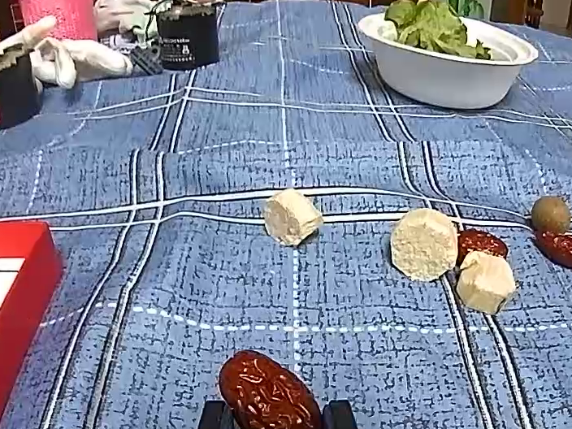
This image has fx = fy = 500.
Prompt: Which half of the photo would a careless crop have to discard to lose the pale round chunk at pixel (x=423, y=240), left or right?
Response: Right

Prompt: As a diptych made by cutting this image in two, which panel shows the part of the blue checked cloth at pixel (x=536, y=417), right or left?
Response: Right

